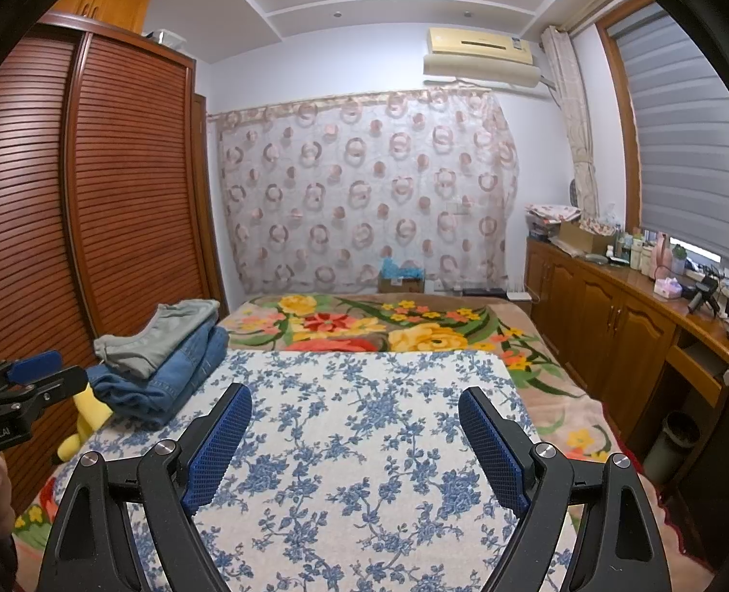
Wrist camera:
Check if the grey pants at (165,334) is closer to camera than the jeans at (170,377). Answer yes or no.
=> no
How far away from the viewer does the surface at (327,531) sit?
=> 226 millimeters
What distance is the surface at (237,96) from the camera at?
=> 1855 millimeters
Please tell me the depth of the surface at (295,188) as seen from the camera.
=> 2087 millimeters
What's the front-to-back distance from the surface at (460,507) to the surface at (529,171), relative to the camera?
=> 1629 millimeters
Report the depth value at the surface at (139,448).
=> 298 millimeters
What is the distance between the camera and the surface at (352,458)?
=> 322 millimeters
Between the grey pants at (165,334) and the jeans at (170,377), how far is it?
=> 106 millimeters
